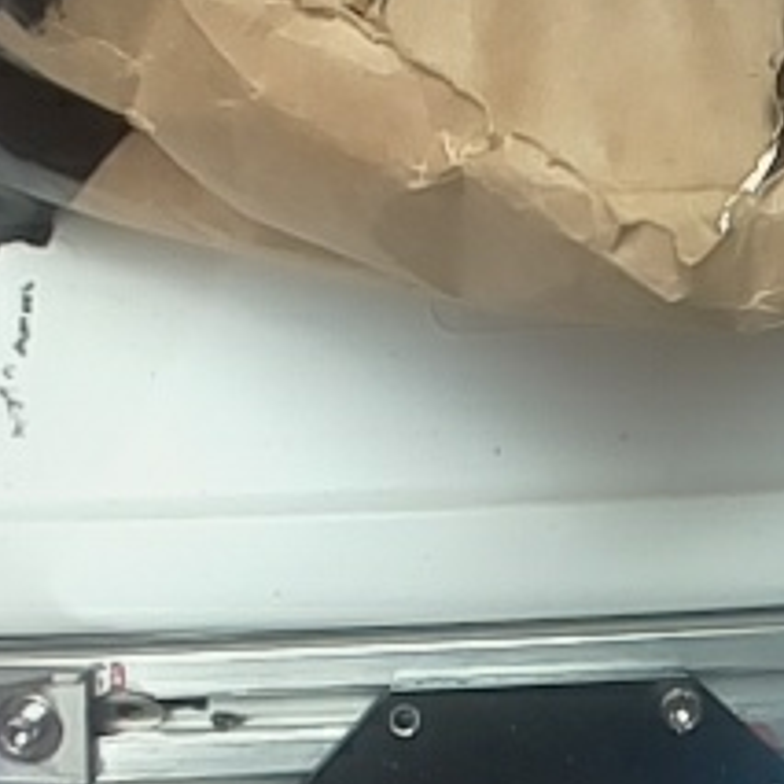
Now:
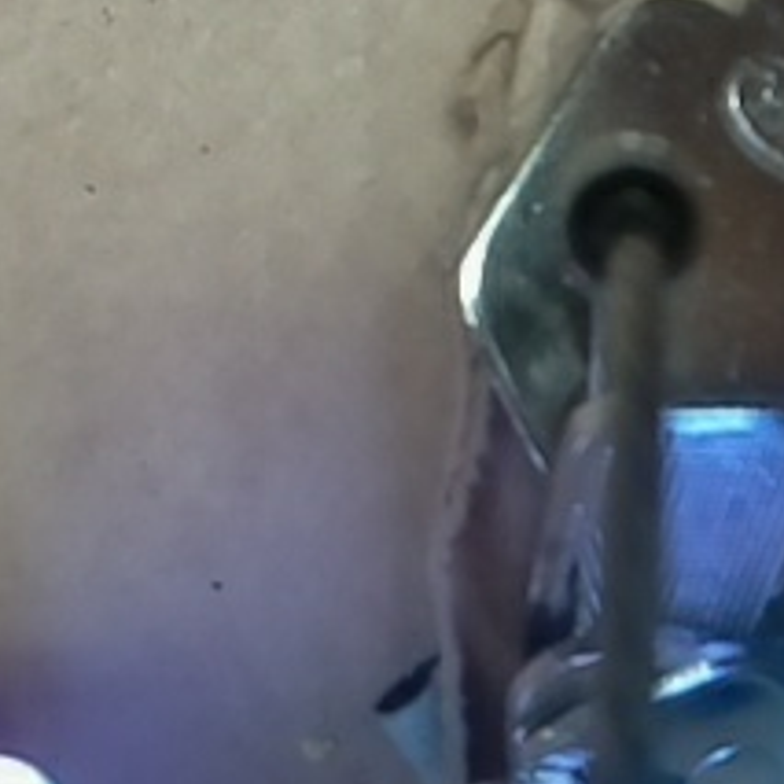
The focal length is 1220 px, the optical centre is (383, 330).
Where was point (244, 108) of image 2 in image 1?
out of view
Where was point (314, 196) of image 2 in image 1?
out of view
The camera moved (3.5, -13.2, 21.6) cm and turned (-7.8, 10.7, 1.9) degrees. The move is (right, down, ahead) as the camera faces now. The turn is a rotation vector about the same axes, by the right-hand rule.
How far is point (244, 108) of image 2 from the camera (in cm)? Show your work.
Same point in image 1: out of view, so can't triangulate
Estimated depth ≈ 7.0 cm
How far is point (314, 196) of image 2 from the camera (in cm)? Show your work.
Same point in image 1: out of view, so can't triangulate
Estimated depth ≈ 7.1 cm
